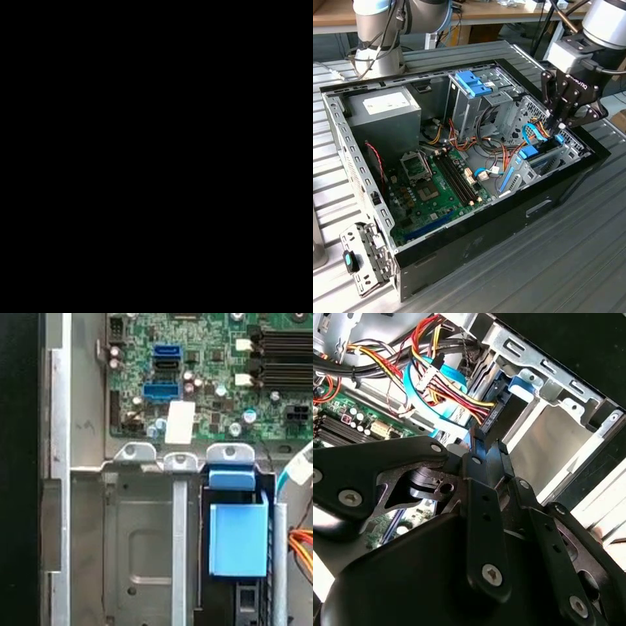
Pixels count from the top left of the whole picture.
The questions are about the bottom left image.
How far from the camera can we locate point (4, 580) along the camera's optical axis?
6.95 inches

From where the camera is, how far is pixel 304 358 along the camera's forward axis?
312mm

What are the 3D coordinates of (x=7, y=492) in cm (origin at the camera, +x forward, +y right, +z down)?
(17.7, -4.9, 0.8)

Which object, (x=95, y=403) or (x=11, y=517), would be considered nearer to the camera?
(x=11, y=517)

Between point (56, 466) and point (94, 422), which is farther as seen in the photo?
point (94, 422)

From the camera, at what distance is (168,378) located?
1.070ft

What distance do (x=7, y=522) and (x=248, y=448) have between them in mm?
85

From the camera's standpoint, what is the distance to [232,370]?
1.054 ft

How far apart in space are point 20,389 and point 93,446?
138 millimetres

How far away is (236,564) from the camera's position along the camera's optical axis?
18.2 cm

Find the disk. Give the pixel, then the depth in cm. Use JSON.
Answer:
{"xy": [236, 545], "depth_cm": 18.2}

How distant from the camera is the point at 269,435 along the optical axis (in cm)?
31.9

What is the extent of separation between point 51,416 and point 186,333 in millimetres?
169

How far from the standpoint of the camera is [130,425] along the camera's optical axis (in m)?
0.330

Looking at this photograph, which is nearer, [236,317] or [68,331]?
[68,331]

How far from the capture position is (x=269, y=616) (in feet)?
0.616

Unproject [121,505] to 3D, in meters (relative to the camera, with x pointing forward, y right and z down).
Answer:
(0.346, -0.022, 0.024)

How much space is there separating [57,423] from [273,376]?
6.87 inches
